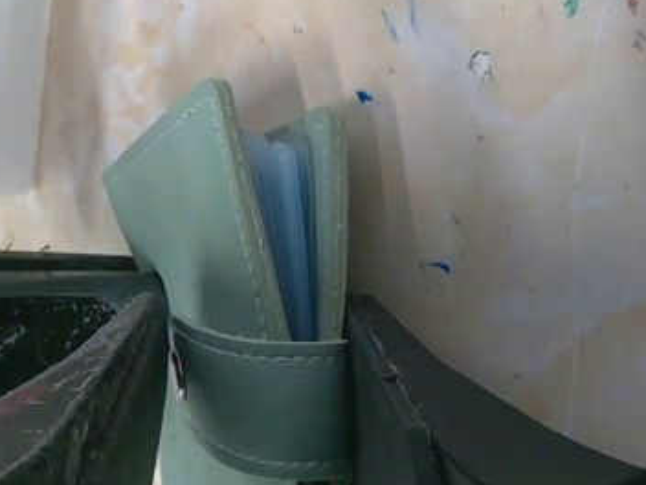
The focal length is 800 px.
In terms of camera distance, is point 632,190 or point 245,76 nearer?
point 632,190

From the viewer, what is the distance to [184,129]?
0.150m

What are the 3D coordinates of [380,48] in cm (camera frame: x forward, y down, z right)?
(14.3, -3.5, 1.0)

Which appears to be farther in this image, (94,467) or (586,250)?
(586,250)

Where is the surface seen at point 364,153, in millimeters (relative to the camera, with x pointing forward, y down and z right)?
(149, -17, 8)

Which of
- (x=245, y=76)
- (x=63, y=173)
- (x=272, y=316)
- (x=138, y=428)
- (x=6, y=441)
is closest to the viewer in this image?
(x=6, y=441)

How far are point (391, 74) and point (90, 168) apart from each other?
0.376 ft

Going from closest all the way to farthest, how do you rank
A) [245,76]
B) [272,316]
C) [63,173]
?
[272,316] → [245,76] → [63,173]

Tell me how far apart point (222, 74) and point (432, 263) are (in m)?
0.068

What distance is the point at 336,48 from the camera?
150mm

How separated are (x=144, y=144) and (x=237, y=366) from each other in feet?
0.189

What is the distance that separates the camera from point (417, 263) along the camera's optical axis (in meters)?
0.144

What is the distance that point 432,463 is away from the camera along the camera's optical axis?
78 millimetres

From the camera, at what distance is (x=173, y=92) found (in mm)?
190

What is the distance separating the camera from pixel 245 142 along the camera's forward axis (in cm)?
14.3

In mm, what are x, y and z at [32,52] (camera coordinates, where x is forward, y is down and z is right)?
(228, -56, -86)

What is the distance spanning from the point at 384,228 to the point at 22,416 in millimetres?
78

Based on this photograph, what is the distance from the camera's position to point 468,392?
3.87 inches

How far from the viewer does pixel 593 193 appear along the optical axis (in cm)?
11.8

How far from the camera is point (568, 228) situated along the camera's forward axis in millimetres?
122

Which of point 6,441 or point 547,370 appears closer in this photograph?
point 6,441

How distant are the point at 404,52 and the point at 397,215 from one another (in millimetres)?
29
